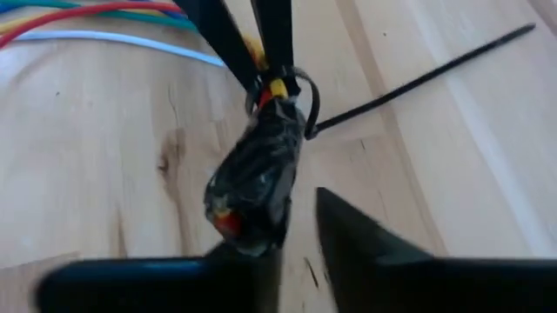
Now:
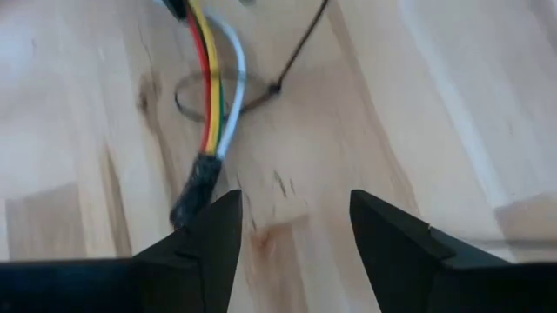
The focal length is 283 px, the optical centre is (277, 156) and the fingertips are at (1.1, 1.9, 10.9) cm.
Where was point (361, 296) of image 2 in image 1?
out of view
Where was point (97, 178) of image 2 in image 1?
[104, 248]
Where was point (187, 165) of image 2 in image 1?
[206, 241]
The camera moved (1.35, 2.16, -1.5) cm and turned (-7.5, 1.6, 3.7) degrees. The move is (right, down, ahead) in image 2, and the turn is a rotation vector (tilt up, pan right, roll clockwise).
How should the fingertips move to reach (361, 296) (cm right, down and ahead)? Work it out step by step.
Same point in image 1: out of view, so can't triangulate
Estimated depth ≈ 14.3 cm
Right of the camera = (x - centre x) · depth / focal length = (361 - 277) · 14.3 / 283 = 4.2 cm
Down from the camera = (y - centre y) · depth / focal length = (296 - 156) · 14.3 / 283 = 7.1 cm
Offset = (right, down, depth) - fingertips = (4.2, 7.1, 14.3) - (1.1, 1.9, 10.9) = (3.1, 5.2, 3.4) cm
Between the fingers? no
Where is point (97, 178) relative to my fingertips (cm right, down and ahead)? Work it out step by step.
Same point in image 1: (104, 248)
Lens distortion: small
With the camera's turn undone = (104, 248) rotated by (7.5, -1.6, -3.7) degrees = (104, 221)
Shift in y = 221 - 178 = 43 px
Pixels from centre = 221 - 156 = 65 px
Depth = (focal length · move down - pixels from centre · move ahead) / shift = (283 · 2.16 - 65 · (-1.5)) / 43 = (611.28 - (-97.5)) / 43 = 708.78 / 43 = 16.5 cm
Right of the camera = (x - centre x) · depth / focal length = (97 - 277) · 16.5 / 283 = -10.5 cm
Down from the camera = (y - centre y) · depth / focal length = (178 - 156) · 16.5 / 283 = 1.3 cm
Offset = (right, down, depth) - fingertips = (-10.5, 1.3, 16.5) - (1.1, 1.9, 10.9) = (-11.6, -0.6, 5.6) cm
Between the fingers? no
